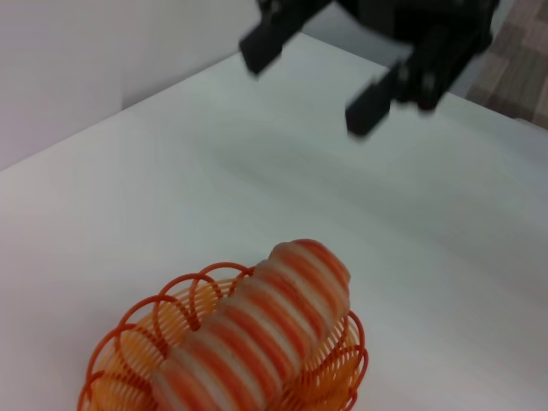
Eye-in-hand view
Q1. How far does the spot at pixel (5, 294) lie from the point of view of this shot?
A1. 34.8 cm

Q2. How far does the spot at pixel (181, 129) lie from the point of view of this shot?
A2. 54.2 cm

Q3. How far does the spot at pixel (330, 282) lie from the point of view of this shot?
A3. 28.9 cm

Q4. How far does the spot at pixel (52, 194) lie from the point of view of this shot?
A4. 42.8 cm

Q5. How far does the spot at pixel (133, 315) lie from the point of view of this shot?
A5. 35.6 cm

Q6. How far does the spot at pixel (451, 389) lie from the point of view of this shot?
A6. 36.7 cm

